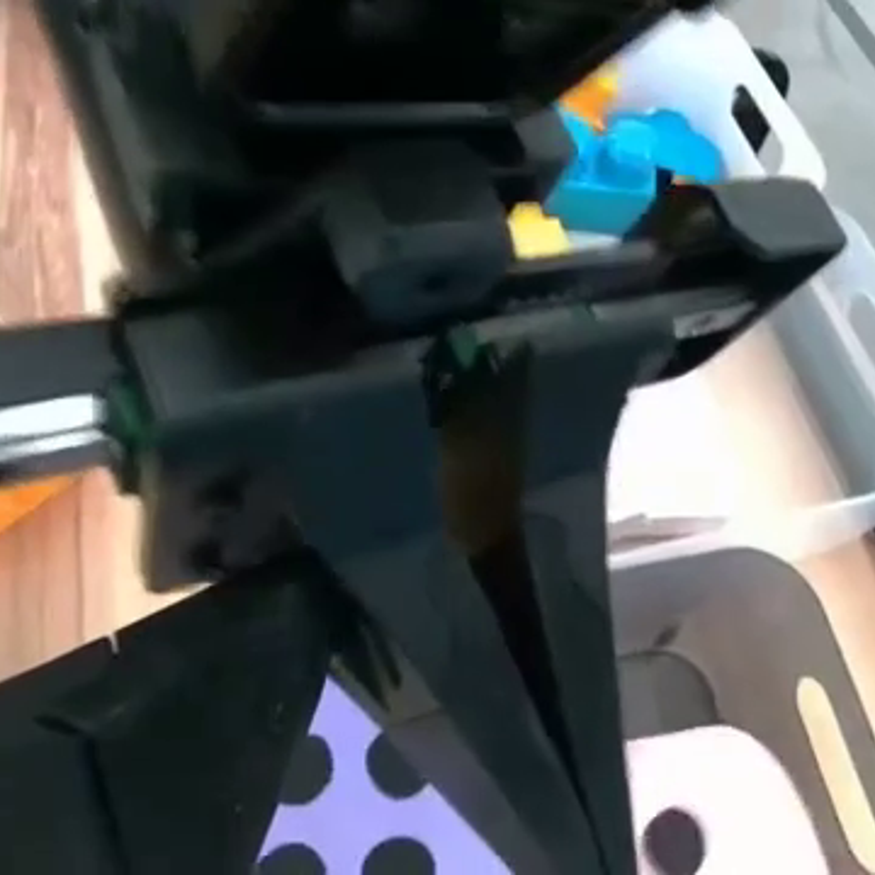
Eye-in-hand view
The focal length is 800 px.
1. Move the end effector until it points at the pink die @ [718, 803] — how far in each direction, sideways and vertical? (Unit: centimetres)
right by 3.1 centimeters, then down by 10.7 centimeters
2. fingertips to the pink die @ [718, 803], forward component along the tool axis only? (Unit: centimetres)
6.6 centimeters
